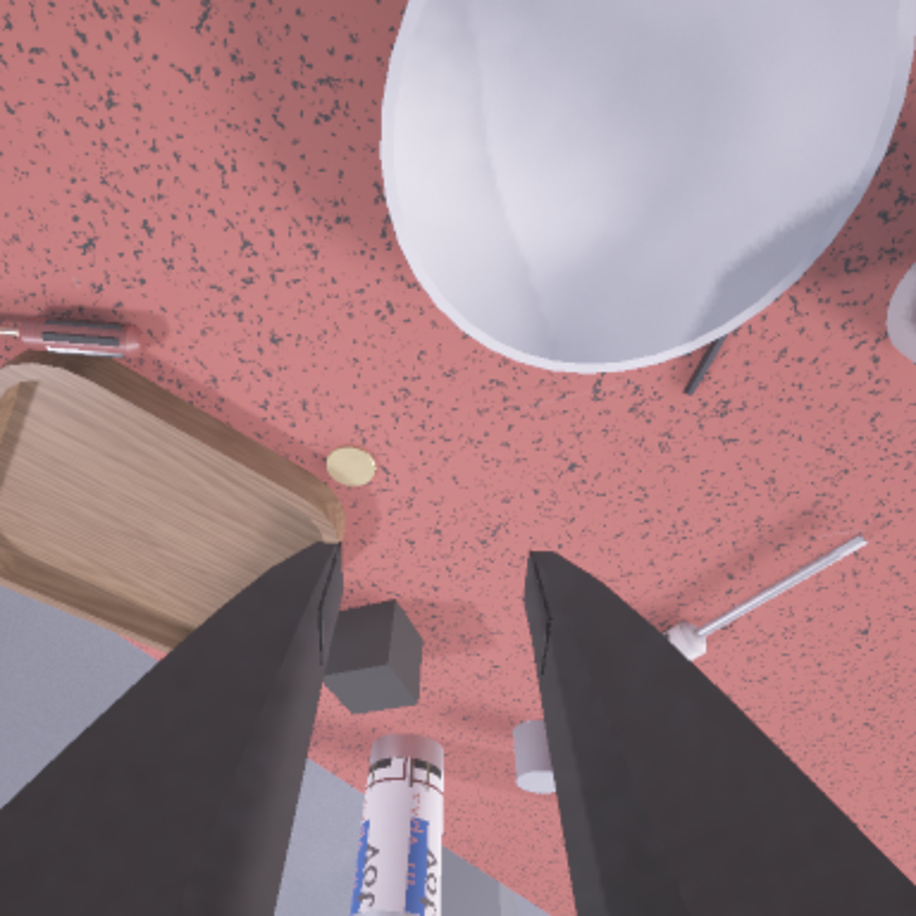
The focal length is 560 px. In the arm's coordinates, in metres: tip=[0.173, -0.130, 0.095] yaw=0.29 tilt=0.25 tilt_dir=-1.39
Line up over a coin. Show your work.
Coin: pixel (351, 466)
Spot straight below the gripper: (446, 358)
Offset right in the picture ≈ -0.035 m
Offset up in the picture ≈ -0.049 m
Picture right, in the arm's axes = (cos(yaw), sin(yaw)) = (cos(0.29), sin(0.29)) = (0.958, 0.286)
Picture up, in the arm's axes = (-sin(yaw), cos(yaw)) = (-0.286, 0.958)
Move = offset right × picture right + offset up × picture up = -0.035 × (0.958, 0.286) + (-0.049) × (-0.286, 0.958) = (-0.020, -0.057) m
Goal = tip + move = (0.173, -0.130) + (-0.020, -0.057) = (0.153, -0.187) m
Distance to move = √((-0.020)² + (-0.057)²) = 0.060 m
Lined up before the move (within 0.02 m)? 0.060 ≥ 0.02, so no
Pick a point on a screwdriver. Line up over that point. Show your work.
Screwdriver: pixel (36, 332)
Spot straight below the gripper: (446, 358)
Offset right in the picture ≈ -0.135 m
Offset up in the picture ≈ 0.008 m
Picture right, in the arm's axes = (cos(yaw), sin(yaw)) = (cos(0.29), sin(0.29)) = (0.958, 0.286)
Picture up, in the arm's axes = (-sin(yaw), cos(yaw)) = (-0.286, 0.958)
Move = offset right × picture right + offset up × picture up = -0.135 × (0.958, 0.286) + 0.008 × (-0.286, 0.958) = (-0.132, -0.031) m
Goal = tip + move = (0.173, -0.130) + (-0.132, -0.031) = (0.041, -0.161) m
Distance to move = √((-0.132)² + (-0.031)²) = 0.136 m
Lined up before the move (within 0.02 m)? 0.136 ≥ 0.02, so no
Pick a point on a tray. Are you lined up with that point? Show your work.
Tray: pixel (122, 499)
Spot straight below the gripper: (446, 358)
Offset right in the picture ≈ -0.137 m
Offset up in the picture ≈ -0.073 m
Picture right, in the arm's axes = (cos(yaw), sin(yaw)) = (cos(0.29), sin(0.29)) = (0.958, 0.286)
Picture up, in the arm's axes = (-sin(yaw), cos(yaw)) = (-0.286, 0.958)
Move = offset right × picture right + offset up × picture up = -0.137 × (0.958, 0.286) + (-0.073) × (-0.286, 0.958) = (-0.110, -0.109) m
Goal = tip + move = (0.173, -0.130) + (-0.110, -0.109) = (0.063, -0.239) m
Distance to move = √((-0.110)² + (-0.109)²) = 0.155 m
Lined up (within 0.02 m)? 0.155 ≥ 0.02, so no
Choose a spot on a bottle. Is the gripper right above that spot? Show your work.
Bottle: pixel (401, 828)
Spot straight below the gripper: (446, 358)
Offset right in the picture ≈ -0.011 m
Offset up in the picture ≈ -0.269 m
Picture right, in the arm's axes = (cos(yaw), sin(yaw)) = (cos(0.29), sin(0.29)) = (0.958, 0.286)
Picture up, in the arm's axes = (-sin(yaw), cos(yaw)) = (-0.286, 0.958)
Move = offset right × picture right + offset up × picture up = -0.011 × (0.958, 0.286) + (-0.269) × (-0.286, 0.958) = (0.066, -0.261) m
Goal = tip + move = (0.173, -0.130) + (0.066, -0.261) = (0.239, -0.391) m
Distance to move = √(0.066² + (-0.261)²) = 0.269 m
Lined up (within 0.02 m)? 0.269 ≥ 0.02, so no
